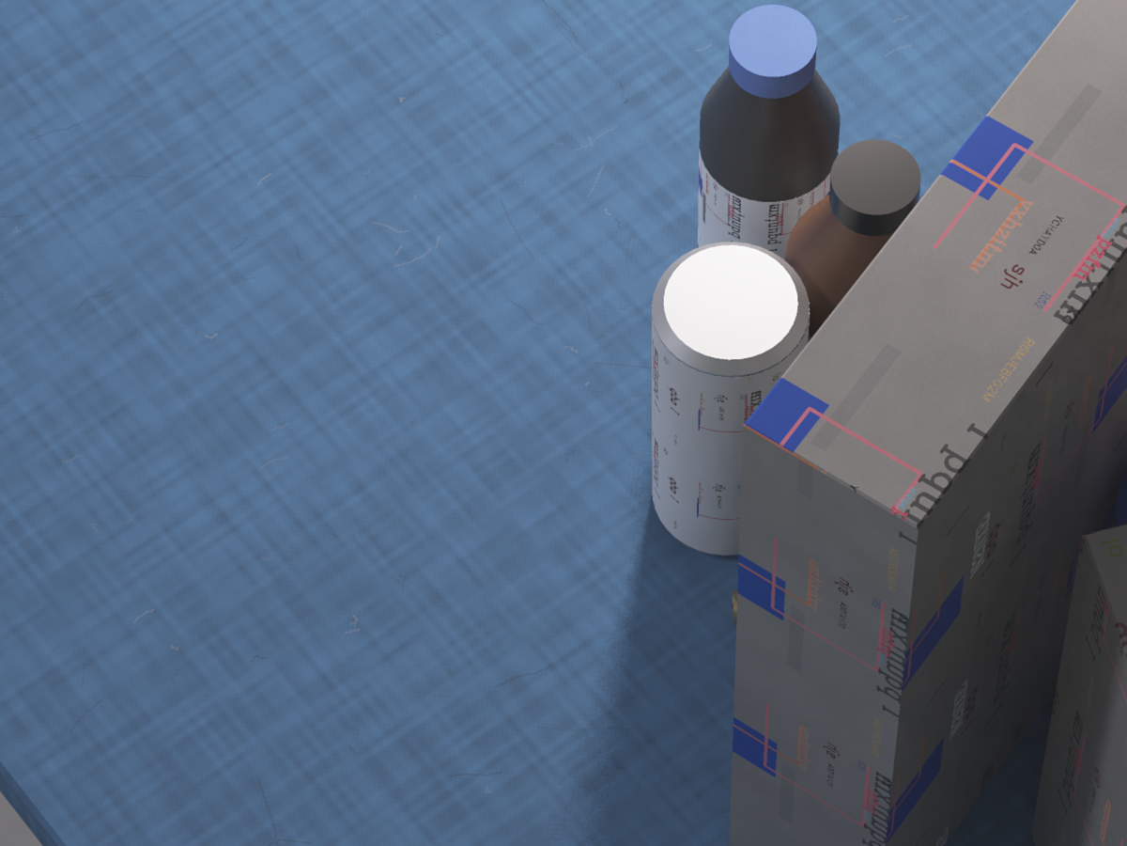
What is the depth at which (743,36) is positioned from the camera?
152.8cm

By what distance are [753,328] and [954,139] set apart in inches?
8.96

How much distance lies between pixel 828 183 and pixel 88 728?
324 mm

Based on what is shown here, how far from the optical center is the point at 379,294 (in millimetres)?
1663

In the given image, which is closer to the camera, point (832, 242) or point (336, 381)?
point (832, 242)

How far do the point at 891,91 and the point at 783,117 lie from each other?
0.173m

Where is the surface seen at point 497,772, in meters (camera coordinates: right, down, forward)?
(-0.023, 0.122, 1.564)

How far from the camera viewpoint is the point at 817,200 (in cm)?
158.1

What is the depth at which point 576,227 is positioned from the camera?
1.676 meters

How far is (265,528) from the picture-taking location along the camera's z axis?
1.614m

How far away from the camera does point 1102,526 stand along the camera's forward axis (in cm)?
149.7

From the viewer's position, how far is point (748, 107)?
154.0 cm

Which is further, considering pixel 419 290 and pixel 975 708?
pixel 419 290

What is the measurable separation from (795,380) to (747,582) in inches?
3.76

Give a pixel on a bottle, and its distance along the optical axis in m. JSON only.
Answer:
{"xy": [765, 133], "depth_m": 1.544}

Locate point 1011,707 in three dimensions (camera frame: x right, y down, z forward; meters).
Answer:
(0.152, 0.097, 1.522)

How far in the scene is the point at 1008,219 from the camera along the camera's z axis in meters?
1.327

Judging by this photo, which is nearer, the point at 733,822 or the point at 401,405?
the point at 733,822
